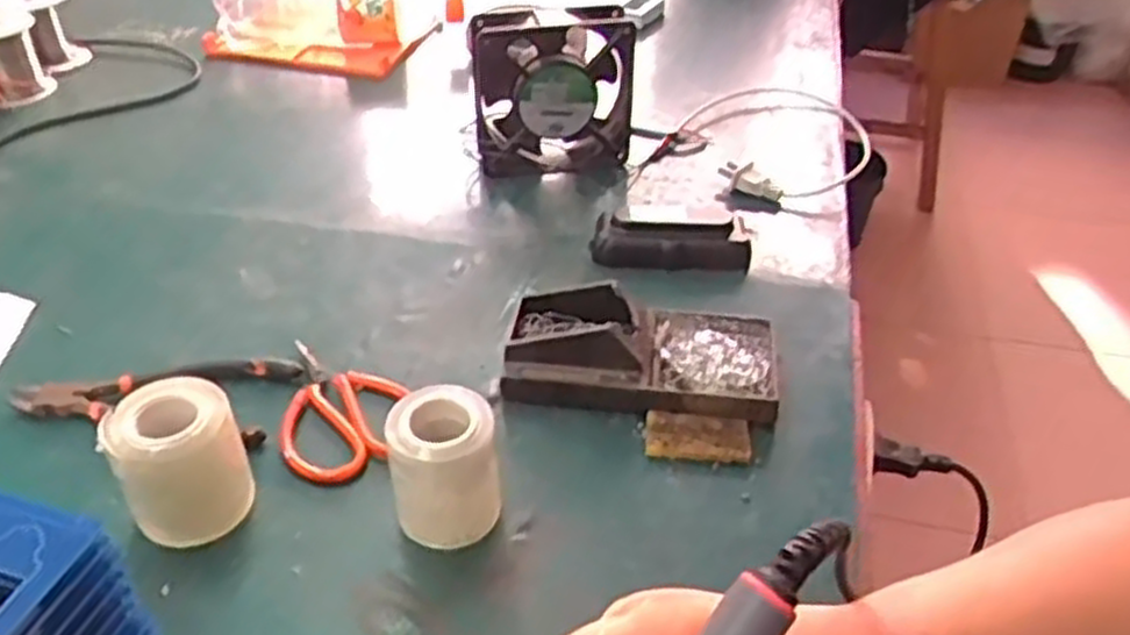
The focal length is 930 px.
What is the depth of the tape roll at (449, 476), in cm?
46.4
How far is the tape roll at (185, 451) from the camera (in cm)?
46.3
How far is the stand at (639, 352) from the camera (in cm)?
55.7
